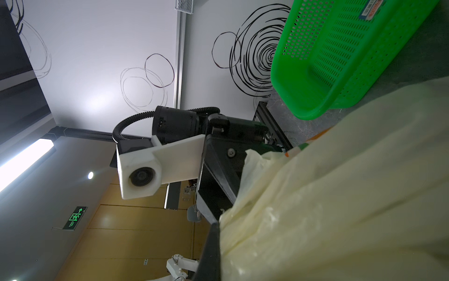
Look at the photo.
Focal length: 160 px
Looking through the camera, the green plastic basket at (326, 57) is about thirty-eight centimetres away.
